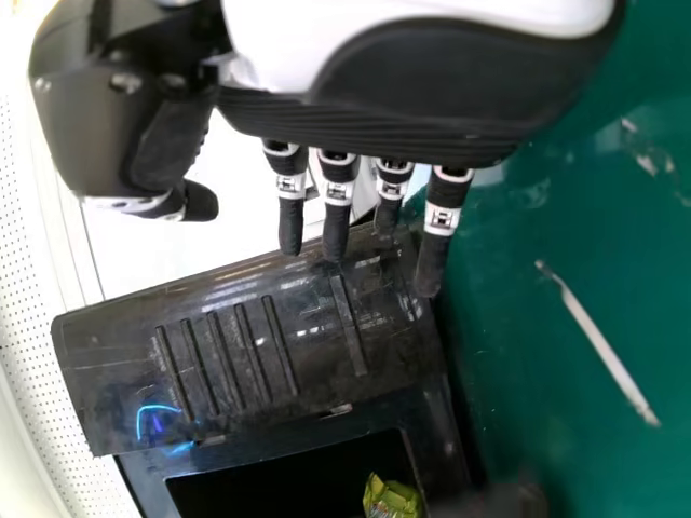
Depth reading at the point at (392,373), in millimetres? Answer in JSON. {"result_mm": 214}
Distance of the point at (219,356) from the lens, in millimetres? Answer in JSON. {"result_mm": 203}
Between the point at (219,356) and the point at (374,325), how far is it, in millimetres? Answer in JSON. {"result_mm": 85}
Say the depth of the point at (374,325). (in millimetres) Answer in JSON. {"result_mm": 215}
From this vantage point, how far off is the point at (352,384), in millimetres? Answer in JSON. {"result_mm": 211}
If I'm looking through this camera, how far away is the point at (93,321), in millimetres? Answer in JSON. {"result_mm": 195}
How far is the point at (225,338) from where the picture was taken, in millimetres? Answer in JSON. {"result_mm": 204}
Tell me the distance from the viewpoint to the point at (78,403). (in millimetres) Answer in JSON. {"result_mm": 189}
